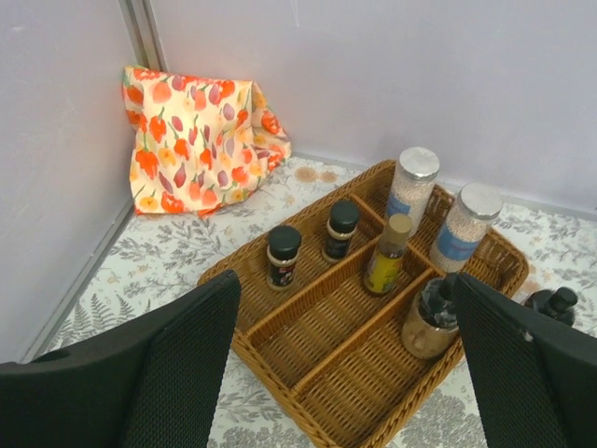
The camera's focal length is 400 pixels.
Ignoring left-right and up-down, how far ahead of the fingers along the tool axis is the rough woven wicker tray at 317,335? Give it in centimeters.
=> 15.3cm
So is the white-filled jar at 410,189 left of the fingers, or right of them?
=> right
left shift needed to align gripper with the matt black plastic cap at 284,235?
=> yes
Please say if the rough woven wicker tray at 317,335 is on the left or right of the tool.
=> left
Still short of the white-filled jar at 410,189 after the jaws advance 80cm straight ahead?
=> no
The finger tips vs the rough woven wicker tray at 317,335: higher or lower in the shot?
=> higher
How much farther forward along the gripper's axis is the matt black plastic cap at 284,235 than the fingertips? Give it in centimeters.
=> 23.0cm
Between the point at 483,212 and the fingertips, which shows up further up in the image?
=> the point at 483,212
